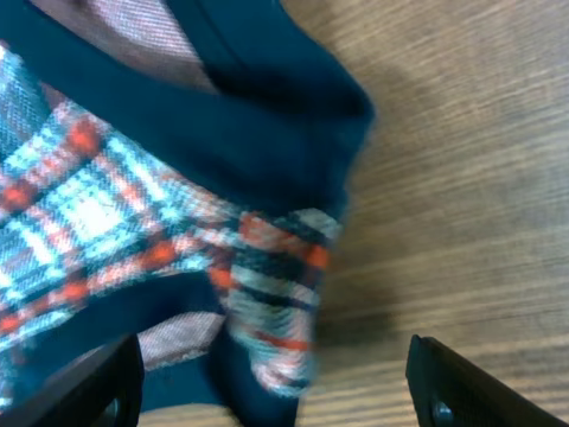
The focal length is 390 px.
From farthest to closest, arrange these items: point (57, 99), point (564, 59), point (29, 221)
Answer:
point (29, 221) > point (57, 99) > point (564, 59)

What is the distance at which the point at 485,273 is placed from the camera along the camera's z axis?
9.4cm

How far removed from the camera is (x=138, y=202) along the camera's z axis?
0.361 feet

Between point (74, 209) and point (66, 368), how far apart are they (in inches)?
2.72

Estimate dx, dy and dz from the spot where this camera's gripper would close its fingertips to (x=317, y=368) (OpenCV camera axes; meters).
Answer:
(0.010, 0.014, 0.025)

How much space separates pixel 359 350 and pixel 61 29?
0.118 metres

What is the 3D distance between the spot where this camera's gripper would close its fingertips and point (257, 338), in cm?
1.5

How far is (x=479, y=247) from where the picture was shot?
93 mm

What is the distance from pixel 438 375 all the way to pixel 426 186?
0.042 meters

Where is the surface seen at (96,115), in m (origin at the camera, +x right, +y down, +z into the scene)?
(-0.049, -0.025, 0.099)

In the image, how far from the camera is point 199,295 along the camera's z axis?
0.119 metres

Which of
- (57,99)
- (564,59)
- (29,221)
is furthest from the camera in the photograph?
(29,221)

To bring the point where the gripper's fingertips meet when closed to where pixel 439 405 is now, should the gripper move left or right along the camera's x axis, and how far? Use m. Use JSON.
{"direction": "right", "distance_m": 0.033}

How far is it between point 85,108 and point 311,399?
0.360 ft

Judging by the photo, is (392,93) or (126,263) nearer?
(392,93)

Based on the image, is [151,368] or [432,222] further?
[151,368]

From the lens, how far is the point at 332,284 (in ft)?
0.355

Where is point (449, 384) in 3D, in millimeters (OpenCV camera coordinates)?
(32, 33, 75)

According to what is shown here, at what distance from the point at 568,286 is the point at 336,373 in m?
0.067

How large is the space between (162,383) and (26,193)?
3.19 inches

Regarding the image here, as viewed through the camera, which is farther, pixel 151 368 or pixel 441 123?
pixel 151 368

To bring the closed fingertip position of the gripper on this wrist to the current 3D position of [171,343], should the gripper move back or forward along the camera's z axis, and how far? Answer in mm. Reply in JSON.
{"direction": "forward", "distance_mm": 38}

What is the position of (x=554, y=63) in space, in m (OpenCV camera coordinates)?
(0.054, -0.030, 0.076)

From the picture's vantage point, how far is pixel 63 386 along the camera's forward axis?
65 mm

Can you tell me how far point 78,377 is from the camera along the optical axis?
0.068 m

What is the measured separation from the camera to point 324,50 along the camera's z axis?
86mm

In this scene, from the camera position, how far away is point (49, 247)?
0.132m
